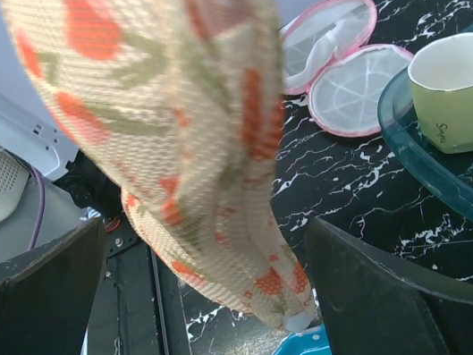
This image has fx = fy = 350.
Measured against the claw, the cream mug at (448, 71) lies right.
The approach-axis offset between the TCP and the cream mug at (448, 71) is 213mm.
